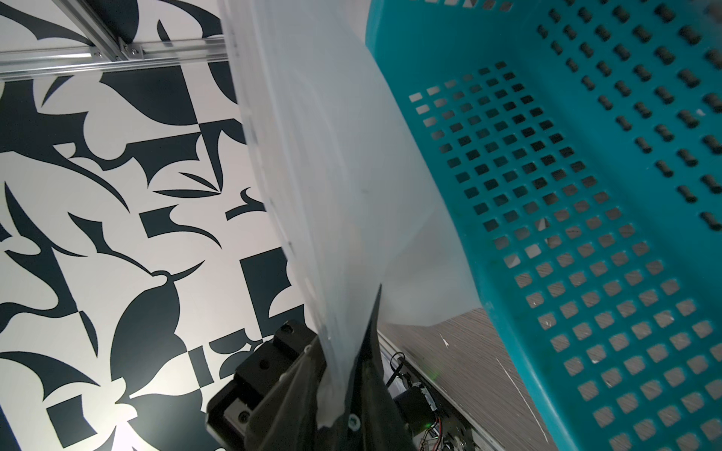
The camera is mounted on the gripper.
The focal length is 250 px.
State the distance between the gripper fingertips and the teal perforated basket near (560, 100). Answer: 20.5 centimetres
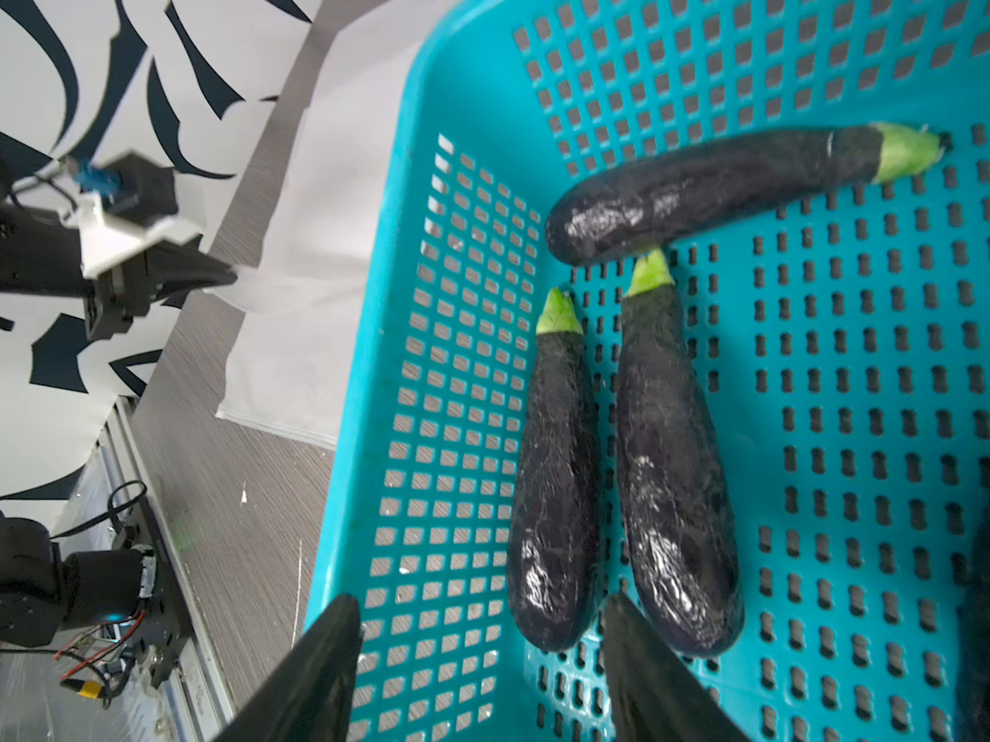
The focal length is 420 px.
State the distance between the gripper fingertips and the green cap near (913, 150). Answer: 21.6 centimetres
